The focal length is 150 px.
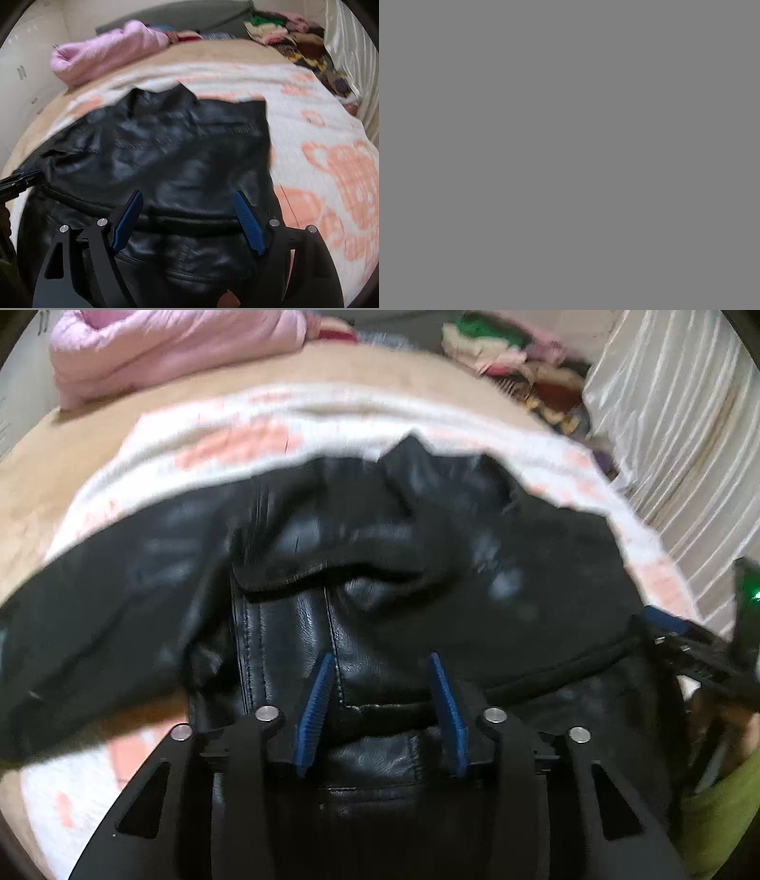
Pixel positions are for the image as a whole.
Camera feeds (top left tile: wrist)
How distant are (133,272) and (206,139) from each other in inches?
6.49

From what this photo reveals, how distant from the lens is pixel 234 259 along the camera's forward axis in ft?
0.320

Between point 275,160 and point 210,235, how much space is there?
0.429 feet

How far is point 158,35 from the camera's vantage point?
2.759 feet

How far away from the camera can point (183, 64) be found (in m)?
0.480

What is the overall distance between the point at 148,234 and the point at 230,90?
32.0 centimetres

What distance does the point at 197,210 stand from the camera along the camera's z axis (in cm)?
12.3

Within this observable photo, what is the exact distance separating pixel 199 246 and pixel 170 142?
4.83 inches

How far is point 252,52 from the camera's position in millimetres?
646

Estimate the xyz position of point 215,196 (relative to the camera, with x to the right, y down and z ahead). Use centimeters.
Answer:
(2.5, 3.7, 13.0)

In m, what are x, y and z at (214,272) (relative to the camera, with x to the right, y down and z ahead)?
(0.022, 0.099, 0.094)

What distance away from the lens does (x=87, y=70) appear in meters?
0.663

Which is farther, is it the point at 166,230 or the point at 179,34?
the point at 179,34

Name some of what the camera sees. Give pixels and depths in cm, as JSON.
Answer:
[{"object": "bed", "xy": [225, 52], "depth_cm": 64.0}]

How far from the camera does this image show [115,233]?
0.210 ft

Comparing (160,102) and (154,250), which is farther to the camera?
(160,102)

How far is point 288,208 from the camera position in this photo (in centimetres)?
12.7

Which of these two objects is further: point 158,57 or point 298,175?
point 158,57
